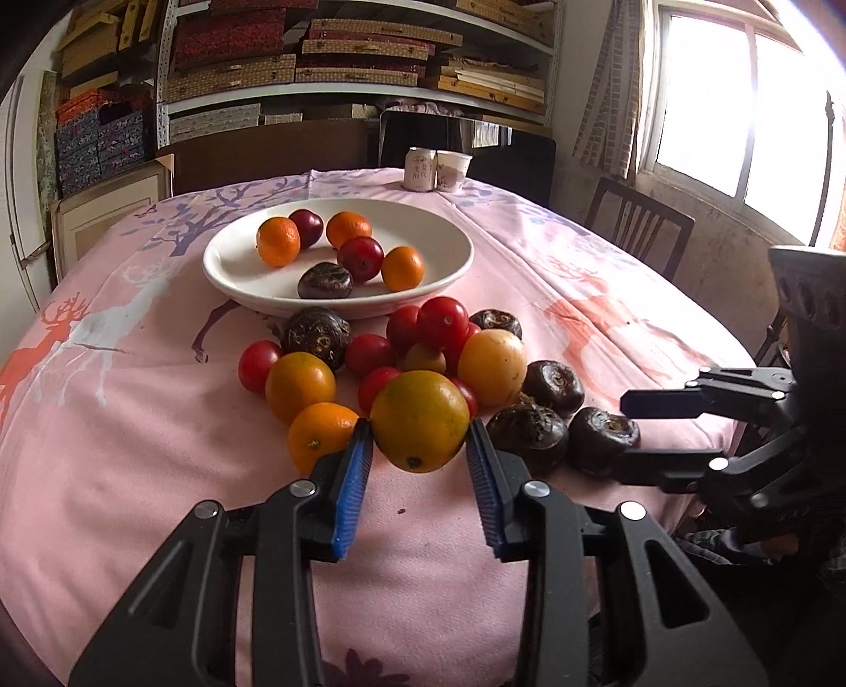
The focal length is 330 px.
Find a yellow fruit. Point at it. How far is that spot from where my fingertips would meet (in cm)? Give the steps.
Where the fingertips would meet: at (418, 432), depth ≈ 13.1 cm
Yellow fruit: at (418, 416), depth ≈ 10.8 cm
Ahead = object depth - fingertip depth = 10.8 - 13.1 = -2.3 cm
Right of the fingertips ≈ 0.0 cm
Down from the fingertips ≈ -1.2 cm
Straight-line distance = √(ahead² + right² + down²) = √((-2.3)² + 0.0² + (-1.2)²) = 2.6 cm
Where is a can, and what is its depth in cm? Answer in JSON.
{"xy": [421, 168], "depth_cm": 58.1}
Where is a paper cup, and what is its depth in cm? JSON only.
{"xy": [453, 165], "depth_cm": 58.6}
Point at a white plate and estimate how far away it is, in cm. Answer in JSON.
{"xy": [233, 266], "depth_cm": 26.6}
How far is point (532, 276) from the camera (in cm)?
33.7
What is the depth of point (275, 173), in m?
1.08
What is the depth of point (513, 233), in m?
0.45
